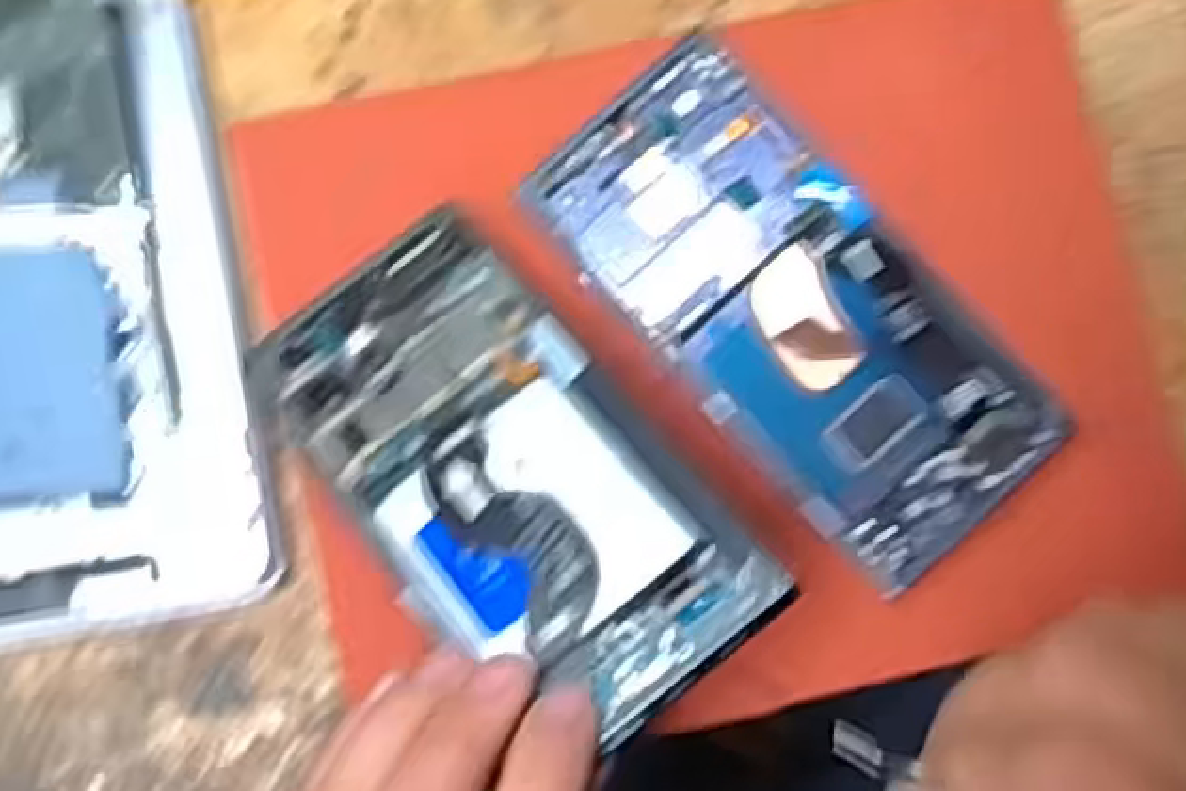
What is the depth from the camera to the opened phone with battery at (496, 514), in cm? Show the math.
Opposite edges: (328, 290), (682, 693)
Physical span across the line of sight ≈ 14.0 cm
Span in the image = √((682 − 328)² + (693 − 290)²) = 536 px
Focal length ≈ 1210 px
Depth = focal length × physical span ÷ span in the image = 1210 × 14.0 ÷ 536 = 31.6 cm
